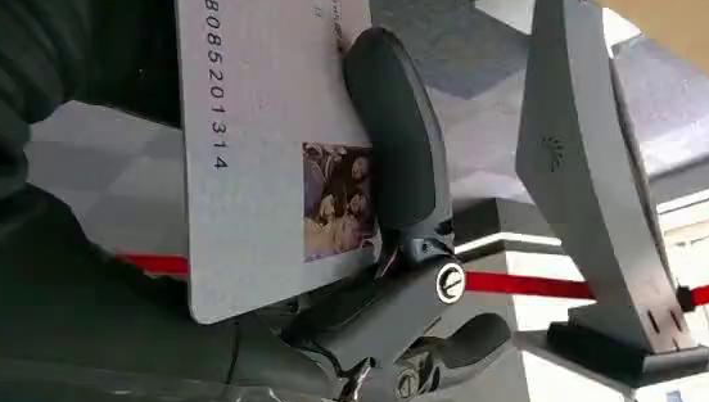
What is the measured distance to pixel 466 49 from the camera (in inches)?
67.91

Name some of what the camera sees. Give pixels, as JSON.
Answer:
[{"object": "card", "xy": [269, 80]}]

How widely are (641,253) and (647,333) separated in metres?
0.21

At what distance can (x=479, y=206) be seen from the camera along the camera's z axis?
318.8cm

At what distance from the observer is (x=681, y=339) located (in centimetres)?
109.0

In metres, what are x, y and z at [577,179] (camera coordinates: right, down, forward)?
(0.490, -0.048, 1.176)

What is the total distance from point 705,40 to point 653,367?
769 millimetres

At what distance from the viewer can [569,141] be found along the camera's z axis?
119.8 cm

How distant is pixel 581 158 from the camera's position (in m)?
1.17

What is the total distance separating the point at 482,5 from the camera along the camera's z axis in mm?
1483

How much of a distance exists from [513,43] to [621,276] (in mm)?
910

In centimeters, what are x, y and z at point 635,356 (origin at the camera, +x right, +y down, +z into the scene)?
(52.9, 29.4, 100.2)

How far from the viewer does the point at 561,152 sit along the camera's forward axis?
1.21 m

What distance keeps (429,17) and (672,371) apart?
1085 mm

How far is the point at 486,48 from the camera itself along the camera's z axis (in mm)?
1722
